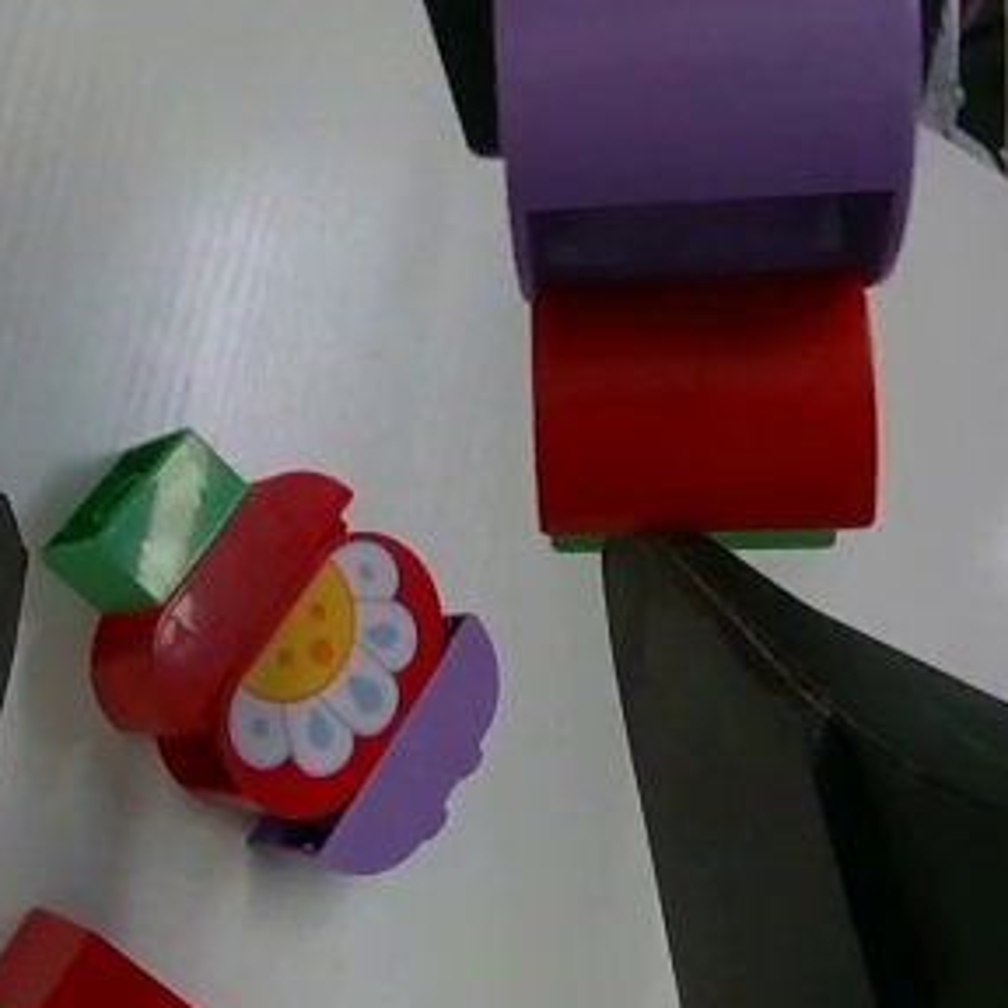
the green brick @ <162, 502> span (centimetres) = 4
